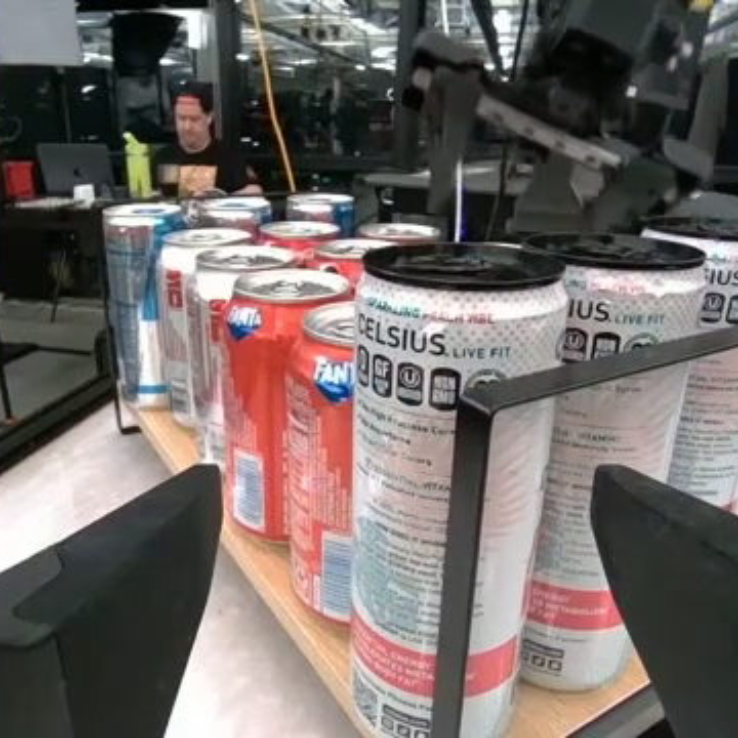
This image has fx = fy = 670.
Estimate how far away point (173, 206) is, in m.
0.45
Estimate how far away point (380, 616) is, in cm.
20.0
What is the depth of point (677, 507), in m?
0.09
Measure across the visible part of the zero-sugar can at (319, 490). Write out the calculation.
Actual size ≈ 12.2 cm
Endpoints: (319, 308), (319, 613)
Size in pixels = 613 - 308 = 305 px
